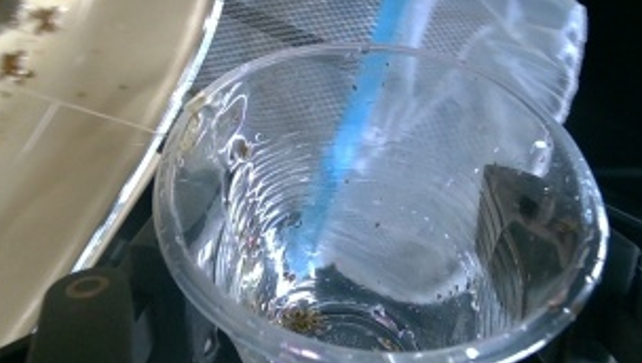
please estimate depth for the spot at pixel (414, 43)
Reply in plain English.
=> The spot at pixel (414, 43) sits about 0.226 m away.
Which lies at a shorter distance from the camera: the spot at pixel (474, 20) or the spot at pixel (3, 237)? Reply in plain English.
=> The spot at pixel (3, 237).
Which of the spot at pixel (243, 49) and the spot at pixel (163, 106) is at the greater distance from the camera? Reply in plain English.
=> I think the spot at pixel (243, 49).
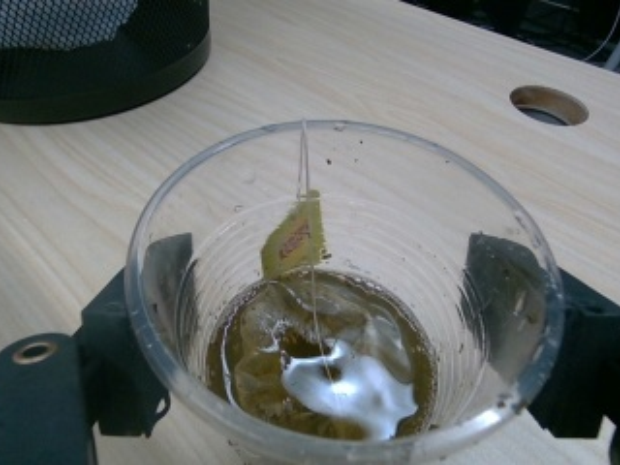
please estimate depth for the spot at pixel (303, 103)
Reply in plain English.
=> The spot at pixel (303, 103) sits about 0.272 m away.
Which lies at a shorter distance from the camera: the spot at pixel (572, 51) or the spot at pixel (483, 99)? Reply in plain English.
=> The spot at pixel (483, 99).
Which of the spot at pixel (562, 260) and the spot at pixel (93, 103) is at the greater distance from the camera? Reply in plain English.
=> I think the spot at pixel (93, 103).
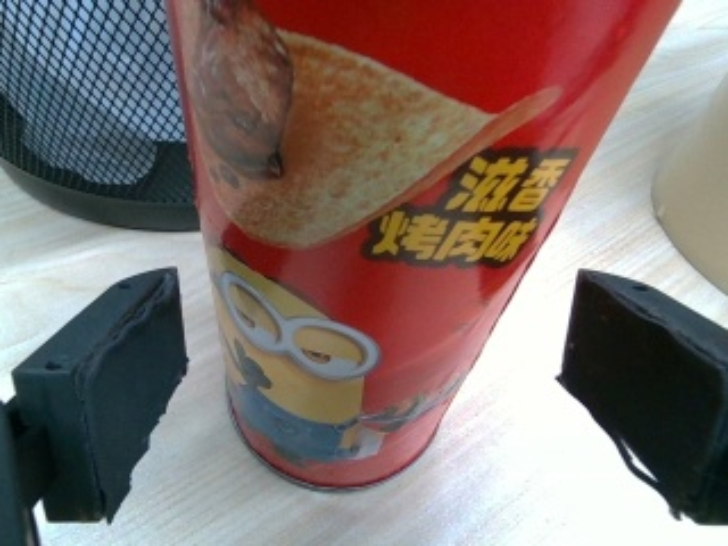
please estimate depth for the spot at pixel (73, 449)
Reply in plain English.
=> The spot at pixel (73, 449) sits about 0.062 m away.
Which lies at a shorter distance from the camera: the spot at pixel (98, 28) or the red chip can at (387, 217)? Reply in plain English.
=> The red chip can at (387, 217).
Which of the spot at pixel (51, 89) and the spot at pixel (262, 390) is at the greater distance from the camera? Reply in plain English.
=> I think the spot at pixel (51, 89).
